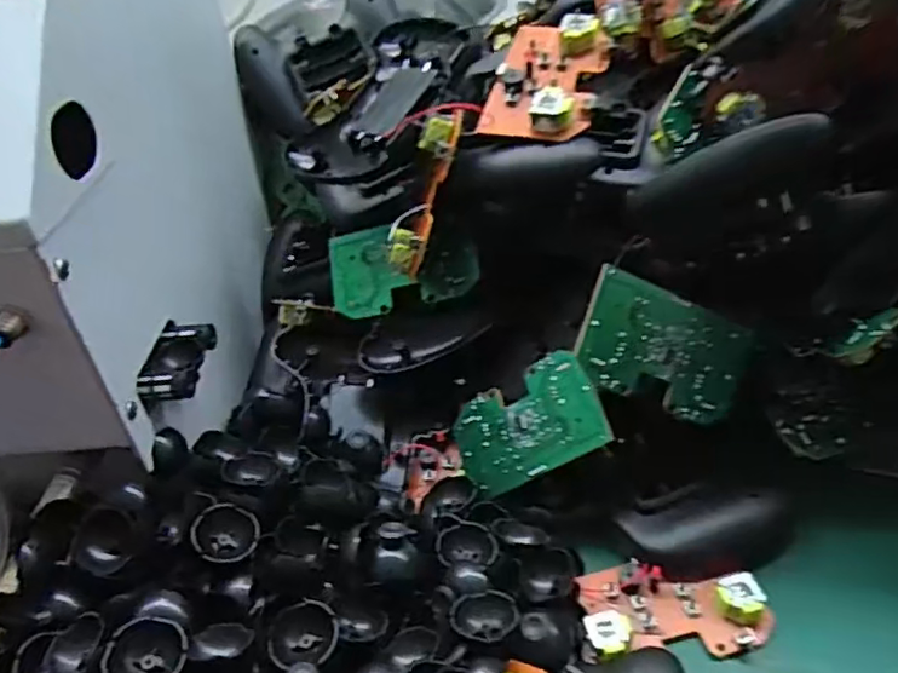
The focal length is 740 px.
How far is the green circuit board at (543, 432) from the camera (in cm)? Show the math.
Edge pixels: (460, 456), (596, 390)
True size ≈ 8.0 cm
Size in pixels = √((596 − 460)² + (456 − 390)²) = 151 px
Depth = focal length × true size / size in pixels = 740 × 8.0 / 151 = 39.2 cm
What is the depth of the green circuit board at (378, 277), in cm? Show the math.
Edge pixels: (330, 281), (475, 248)
True size ≈ 9.0 cm
Size in pixels = √((475 − 330)² + (281 − 248)²) = 149 px
Depth = focal length × true size / size in pixels = 740 × 9.0 / 149 = 44.7 cm
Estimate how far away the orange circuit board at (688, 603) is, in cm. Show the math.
Edge pixels: (578, 599), (775, 619)
True size ≈ 9.3 cm
Size in pixels = √((775 − 578)² + (619 − 599)²) = 198 px
Depth = focal length × true size / size in pixels = 740 × 9.3 / 198 = 34.8 cm
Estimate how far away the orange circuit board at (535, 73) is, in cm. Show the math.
Edge pixels: (475, 132), (606, 36)
True size ≈ 8.6 cm
Size in pixels = √((606 − 475)² + (132 − 36)²) = 162 px
Depth = focal length × true size / size in pixels = 740 × 8.6 / 162 = 39.3 cm
